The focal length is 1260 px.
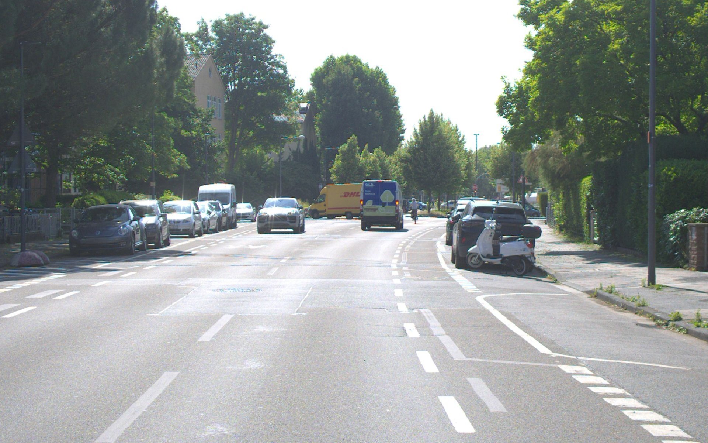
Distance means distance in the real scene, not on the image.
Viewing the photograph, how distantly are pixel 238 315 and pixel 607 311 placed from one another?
5.81 meters

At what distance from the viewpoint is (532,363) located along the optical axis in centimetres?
1179

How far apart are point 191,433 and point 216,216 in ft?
167

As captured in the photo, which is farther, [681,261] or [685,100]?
[685,100]

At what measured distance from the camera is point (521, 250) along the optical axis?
90.7 feet

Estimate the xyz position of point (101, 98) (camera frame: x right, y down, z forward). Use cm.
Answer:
(-765, -359, 3871)

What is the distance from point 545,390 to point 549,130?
98.1ft

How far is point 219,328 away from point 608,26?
973 inches

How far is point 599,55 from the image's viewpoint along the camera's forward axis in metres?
35.1

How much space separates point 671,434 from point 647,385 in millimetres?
2281

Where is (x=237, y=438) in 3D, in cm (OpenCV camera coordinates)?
(-72, 138, 795)

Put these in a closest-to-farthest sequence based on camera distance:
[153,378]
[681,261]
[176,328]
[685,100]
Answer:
1. [153,378]
2. [176,328]
3. [681,261]
4. [685,100]

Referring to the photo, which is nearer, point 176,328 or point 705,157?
point 176,328

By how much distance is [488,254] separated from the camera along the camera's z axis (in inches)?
1124

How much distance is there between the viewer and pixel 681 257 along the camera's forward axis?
95.3 feet

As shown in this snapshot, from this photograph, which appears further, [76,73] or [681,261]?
[76,73]

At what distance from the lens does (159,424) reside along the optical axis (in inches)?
326

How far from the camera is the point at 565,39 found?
35.4 meters

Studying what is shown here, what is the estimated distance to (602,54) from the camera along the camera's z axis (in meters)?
34.6

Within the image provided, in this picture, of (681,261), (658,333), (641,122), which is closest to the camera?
(658,333)

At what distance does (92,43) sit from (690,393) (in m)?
29.7

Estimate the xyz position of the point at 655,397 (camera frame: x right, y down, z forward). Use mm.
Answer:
(2393, 1407, 9960)

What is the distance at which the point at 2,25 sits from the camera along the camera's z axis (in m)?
30.8
